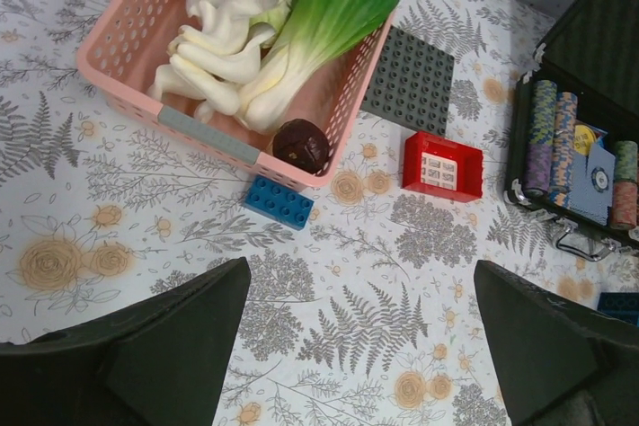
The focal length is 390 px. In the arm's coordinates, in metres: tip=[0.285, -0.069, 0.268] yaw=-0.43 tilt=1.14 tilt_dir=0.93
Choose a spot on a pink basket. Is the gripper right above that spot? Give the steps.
Pink basket: pixel (121, 51)
Where the gripper would land: (252, 290)
Gap right in the image ≈ -0.130 m
Gap up in the image ≈ 0.197 m
Image right, in the arm's axes = (cos(yaw), sin(yaw)) = (cos(-0.43), sin(-0.43)) = (0.909, -0.417)
Image up, in the arm's axes = (-sin(yaw), cos(yaw)) = (0.417, 0.909)
Move = gap right × image right + gap up × image up = -0.130 × (0.909, -0.417) + 0.197 × (0.417, 0.909) = (-0.036, 0.233) m
Target = tip + move = (0.285, -0.069) + (-0.036, 0.233) = (0.249, 0.164) m
Distance to move = √((-0.036)² + 0.233²) = 0.236 m
Lined up (within 0.02 m)? 0.236 ≥ 0.02, so no
